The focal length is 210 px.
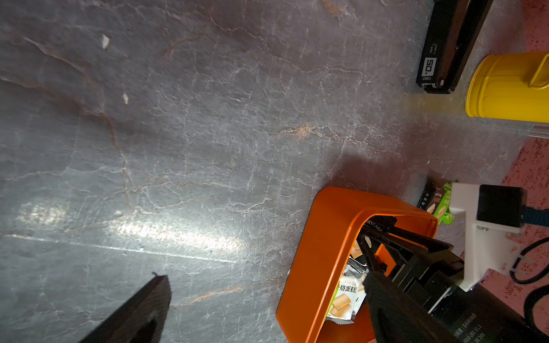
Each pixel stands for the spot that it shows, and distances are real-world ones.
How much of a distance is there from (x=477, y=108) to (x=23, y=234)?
1.779 feet

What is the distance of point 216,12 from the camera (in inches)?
5.28

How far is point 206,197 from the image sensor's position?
17.1 cm

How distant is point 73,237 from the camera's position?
5.19 inches

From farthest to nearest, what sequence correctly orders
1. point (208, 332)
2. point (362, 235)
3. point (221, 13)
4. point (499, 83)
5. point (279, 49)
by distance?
point (499, 83), point (362, 235), point (208, 332), point (279, 49), point (221, 13)

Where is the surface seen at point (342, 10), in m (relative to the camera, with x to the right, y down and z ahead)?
(0.060, -0.133, 0.181)

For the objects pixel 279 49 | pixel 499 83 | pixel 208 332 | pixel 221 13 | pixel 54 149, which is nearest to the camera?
pixel 54 149

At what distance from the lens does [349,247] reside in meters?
0.20

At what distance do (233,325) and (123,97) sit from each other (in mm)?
238

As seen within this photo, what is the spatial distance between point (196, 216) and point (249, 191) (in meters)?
0.05

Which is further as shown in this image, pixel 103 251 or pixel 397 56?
pixel 397 56

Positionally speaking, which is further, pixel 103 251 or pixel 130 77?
pixel 103 251

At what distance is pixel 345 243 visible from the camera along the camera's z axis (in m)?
0.20

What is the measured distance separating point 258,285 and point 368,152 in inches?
7.83

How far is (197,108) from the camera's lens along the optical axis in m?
0.15

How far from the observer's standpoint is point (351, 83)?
213 mm

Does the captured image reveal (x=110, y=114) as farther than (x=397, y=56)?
No

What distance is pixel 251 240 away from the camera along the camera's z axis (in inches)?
8.26

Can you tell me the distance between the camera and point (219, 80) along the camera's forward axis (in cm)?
14.8

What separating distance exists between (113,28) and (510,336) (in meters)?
0.35

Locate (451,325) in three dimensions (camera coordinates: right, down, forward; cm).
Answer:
(16.3, 13.2, 19.6)

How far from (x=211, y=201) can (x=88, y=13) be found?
13.2 centimetres

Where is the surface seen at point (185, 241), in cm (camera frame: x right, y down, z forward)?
(-7.6, 5.5, 17.3)
